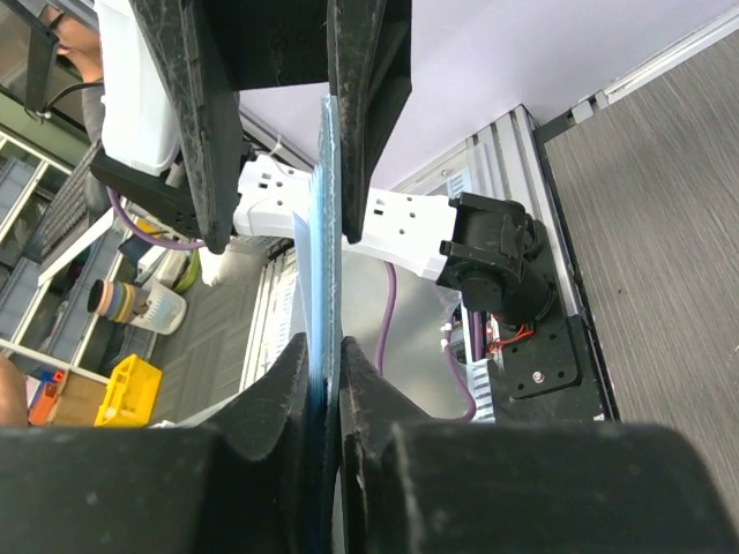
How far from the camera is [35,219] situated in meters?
3.524

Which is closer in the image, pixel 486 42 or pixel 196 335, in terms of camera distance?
pixel 486 42

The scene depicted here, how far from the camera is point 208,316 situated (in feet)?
10.626

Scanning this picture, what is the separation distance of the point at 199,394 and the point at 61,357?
126.9 cm

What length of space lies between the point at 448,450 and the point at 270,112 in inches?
29.08

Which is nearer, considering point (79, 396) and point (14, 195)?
point (79, 396)

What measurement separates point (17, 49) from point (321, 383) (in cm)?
61.2

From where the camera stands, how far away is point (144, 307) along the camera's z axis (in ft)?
11.353

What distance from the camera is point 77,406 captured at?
10.405ft

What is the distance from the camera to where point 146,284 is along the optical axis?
11.753 ft

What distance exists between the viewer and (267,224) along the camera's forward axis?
43.5cm

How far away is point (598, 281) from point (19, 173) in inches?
167.15

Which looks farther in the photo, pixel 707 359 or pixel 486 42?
pixel 486 42

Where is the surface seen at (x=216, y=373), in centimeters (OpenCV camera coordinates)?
(-86.3, 54.3, 274.9)

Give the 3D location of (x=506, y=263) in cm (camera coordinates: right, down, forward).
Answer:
(11.3, -1.1, 42.4)

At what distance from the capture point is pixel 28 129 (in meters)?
3.605

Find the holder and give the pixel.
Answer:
(316,254)

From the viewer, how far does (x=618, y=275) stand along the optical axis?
483 mm
